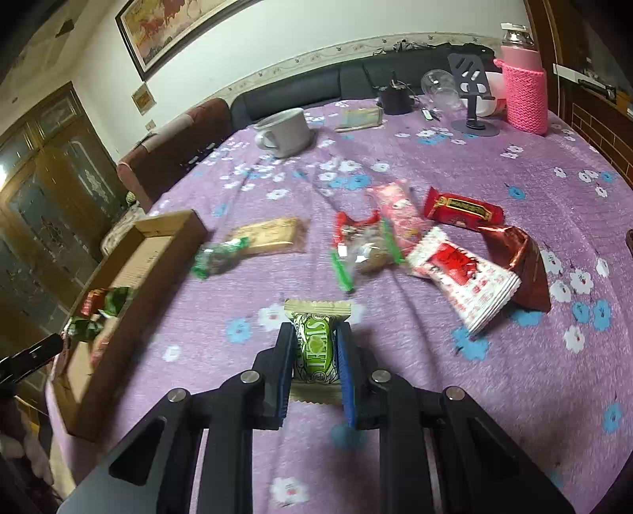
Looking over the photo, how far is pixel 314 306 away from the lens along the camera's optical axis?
0.413 feet

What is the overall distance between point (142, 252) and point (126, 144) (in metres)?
3.09

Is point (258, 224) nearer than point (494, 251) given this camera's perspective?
No

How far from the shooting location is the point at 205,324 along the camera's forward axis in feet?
0.61

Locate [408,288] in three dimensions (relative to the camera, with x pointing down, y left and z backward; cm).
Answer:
(1.5, -6.1, -15.1)

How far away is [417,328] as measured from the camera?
0.13m

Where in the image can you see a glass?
(439, 87)

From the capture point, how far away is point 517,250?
104mm

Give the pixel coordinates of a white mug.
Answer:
(283, 133)

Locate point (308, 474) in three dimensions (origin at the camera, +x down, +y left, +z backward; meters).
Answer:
(0.110, 0.004, -0.093)

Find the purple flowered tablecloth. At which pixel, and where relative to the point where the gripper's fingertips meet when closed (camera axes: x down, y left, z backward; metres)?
(438,362), offset (0.016, -0.066, 0.016)

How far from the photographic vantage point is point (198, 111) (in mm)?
1316

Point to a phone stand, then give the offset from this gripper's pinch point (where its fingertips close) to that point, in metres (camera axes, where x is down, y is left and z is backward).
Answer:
(473,103), offset (-0.291, -0.245, -0.126)

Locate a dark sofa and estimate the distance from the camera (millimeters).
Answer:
(297, 91), 1204 millimeters

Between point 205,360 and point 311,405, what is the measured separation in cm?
9.2

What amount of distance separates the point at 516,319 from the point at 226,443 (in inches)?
6.23

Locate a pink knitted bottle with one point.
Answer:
(522, 95)

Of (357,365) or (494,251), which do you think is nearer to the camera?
(357,365)

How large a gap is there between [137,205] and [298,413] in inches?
115.20

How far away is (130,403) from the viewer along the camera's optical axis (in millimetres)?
148

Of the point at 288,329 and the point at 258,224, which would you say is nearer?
the point at 288,329

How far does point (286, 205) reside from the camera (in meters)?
0.26

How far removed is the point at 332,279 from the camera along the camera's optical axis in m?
0.18
